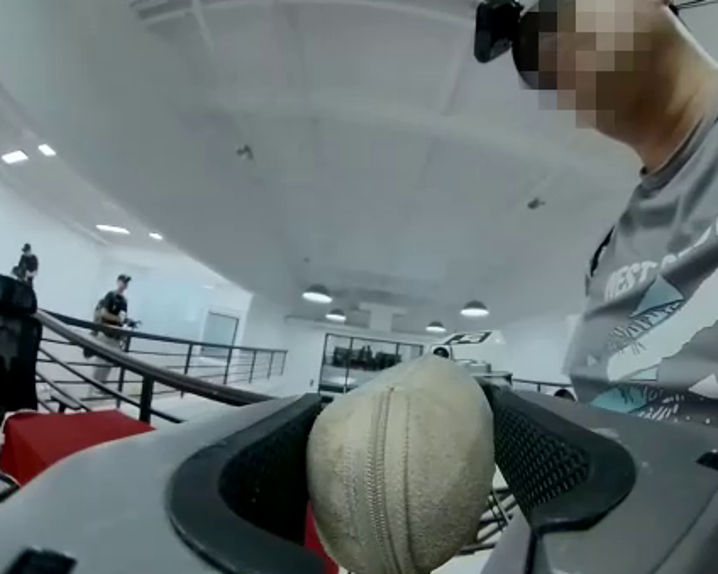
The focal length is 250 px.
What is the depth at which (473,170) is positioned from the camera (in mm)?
2991

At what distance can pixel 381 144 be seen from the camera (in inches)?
116.95

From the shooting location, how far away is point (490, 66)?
1639 mm

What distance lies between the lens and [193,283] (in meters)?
6.416

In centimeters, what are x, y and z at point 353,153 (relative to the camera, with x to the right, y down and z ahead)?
(-12.4, -179.8, 321.8)

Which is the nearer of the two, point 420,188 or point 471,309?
point 420,188

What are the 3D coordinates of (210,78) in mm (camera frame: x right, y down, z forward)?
(-1791, -2291, 2271)

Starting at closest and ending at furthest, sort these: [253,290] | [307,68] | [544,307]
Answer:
[307,68] → [544,307] → [253,290]

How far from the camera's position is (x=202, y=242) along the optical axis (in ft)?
12.333

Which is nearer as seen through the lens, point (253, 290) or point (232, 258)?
point (232, 258)

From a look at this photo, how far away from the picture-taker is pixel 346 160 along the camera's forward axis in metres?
3.370

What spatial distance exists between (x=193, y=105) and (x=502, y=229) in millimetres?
5175

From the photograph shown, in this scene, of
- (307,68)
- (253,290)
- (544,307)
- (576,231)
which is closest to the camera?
(307,68)

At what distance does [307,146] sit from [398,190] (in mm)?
1506

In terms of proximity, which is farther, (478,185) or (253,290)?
(253,290)

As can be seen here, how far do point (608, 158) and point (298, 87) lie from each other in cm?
378.9

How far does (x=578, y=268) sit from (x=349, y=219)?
4358 mm

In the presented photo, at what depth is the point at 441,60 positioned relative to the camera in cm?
173.3

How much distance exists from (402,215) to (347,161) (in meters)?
1.505

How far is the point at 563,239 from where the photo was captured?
3.753 m

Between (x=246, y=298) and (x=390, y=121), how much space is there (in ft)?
17.957

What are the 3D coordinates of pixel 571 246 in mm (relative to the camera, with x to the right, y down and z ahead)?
(3746, -697, 3555)

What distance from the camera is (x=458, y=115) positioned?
2.276 metres
